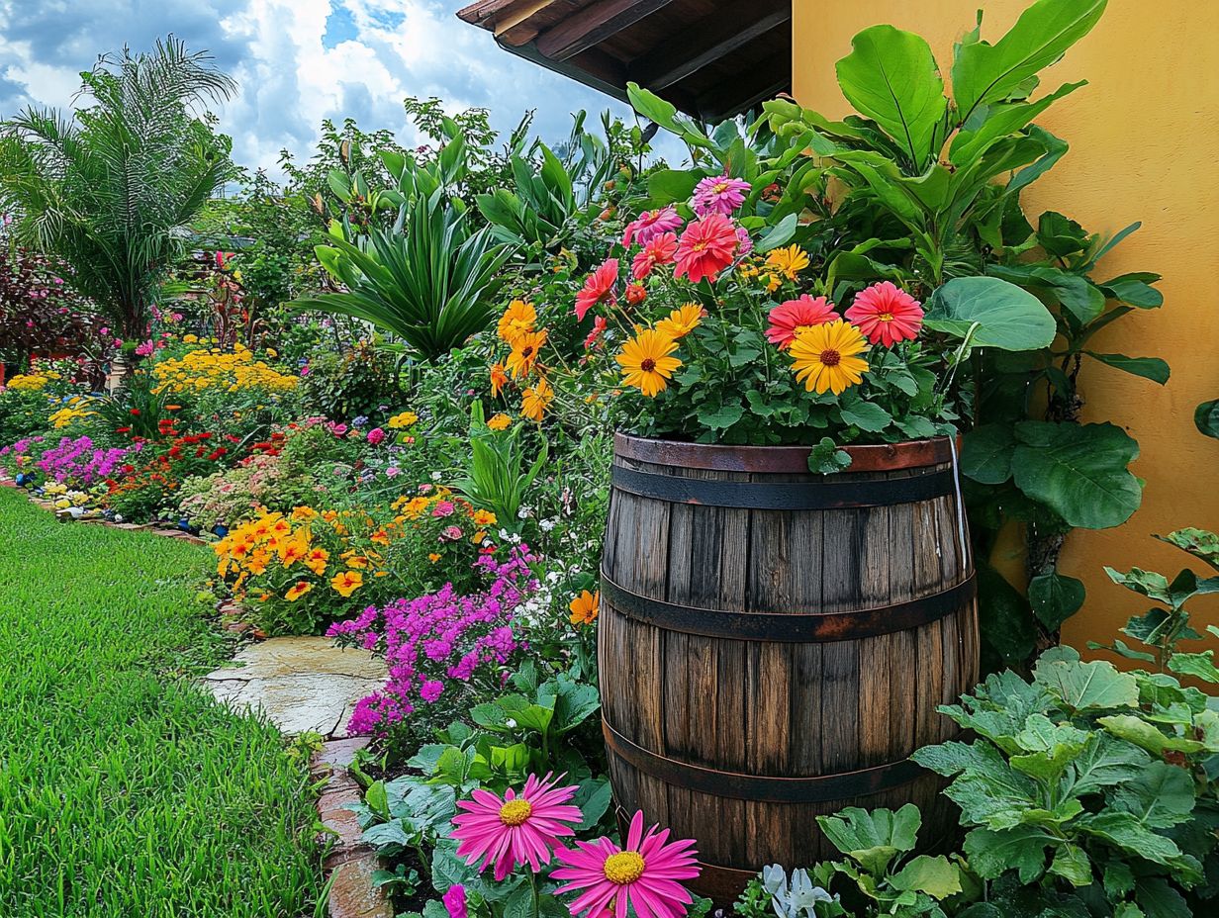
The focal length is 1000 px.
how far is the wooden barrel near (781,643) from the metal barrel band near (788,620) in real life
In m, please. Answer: 0.043 m
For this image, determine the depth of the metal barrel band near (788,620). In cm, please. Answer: 179.6 cm
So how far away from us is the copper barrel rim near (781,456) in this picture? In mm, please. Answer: 1789 mm
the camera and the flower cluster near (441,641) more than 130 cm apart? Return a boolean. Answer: true
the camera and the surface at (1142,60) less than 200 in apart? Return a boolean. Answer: true
